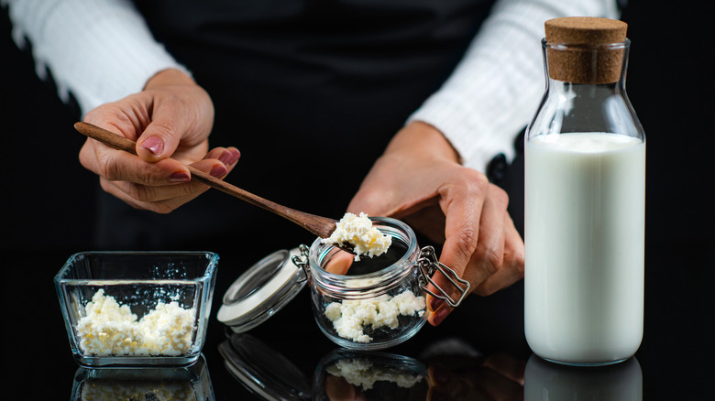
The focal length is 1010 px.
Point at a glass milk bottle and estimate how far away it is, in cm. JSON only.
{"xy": [585, 201], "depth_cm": 61.4}
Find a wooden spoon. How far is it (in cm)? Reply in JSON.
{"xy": [220, 185], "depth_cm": 72.3}
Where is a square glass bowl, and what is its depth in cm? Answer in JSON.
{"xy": [137, 307], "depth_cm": 71.9}
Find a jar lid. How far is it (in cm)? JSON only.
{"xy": [262, 291], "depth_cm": 71.8}
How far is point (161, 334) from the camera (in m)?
0.685
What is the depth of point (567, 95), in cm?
62.1
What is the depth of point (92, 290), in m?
0.700
